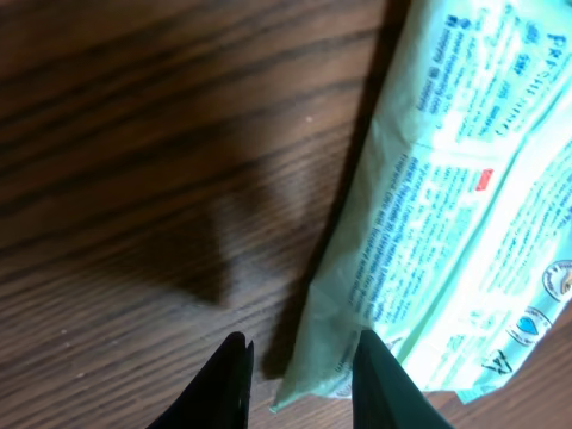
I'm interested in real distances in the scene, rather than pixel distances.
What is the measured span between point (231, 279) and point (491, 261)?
68 mm

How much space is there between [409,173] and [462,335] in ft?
0.19

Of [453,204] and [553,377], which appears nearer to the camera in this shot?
[453,204]

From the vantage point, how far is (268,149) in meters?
0.09

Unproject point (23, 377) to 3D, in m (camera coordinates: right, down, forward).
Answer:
(-0.066, 0.041, 0.098)

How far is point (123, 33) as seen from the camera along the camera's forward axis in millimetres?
72

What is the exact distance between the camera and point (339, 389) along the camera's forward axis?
0.11 metres

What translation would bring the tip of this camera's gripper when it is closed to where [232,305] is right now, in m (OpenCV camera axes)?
(-0.016, -0.009, 0.011)

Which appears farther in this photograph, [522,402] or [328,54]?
[522,402]

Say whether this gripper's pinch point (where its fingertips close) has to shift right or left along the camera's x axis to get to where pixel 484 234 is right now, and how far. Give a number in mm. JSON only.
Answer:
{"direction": "right", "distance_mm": 47}

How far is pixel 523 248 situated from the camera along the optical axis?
9.9 centimetres

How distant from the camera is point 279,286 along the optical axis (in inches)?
4.22

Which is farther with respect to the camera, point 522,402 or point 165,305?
point 522,402

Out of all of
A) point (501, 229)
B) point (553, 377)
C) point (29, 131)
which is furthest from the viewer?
point (553, 377)

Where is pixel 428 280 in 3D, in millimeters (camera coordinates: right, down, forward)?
(36, 17, 97)

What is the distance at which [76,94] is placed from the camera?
7.4 cm

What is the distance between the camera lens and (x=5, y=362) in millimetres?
94

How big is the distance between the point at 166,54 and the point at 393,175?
0.172 feet

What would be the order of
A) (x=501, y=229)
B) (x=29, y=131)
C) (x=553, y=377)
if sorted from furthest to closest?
1. (x=553, y=377)
2. (x=501, y=229)
3. (x=29, y=131)

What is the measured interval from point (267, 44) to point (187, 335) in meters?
0.08

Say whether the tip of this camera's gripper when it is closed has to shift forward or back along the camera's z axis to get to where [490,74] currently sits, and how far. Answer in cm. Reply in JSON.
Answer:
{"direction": "back", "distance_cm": 2.2}

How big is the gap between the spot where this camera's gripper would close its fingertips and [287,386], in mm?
27

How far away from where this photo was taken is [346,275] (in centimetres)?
9.6

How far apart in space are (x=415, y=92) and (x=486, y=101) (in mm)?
15

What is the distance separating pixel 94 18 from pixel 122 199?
35 mm

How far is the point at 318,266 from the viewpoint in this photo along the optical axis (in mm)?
108

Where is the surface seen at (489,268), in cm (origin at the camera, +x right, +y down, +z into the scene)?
(5.3, 1.4, 10.0)
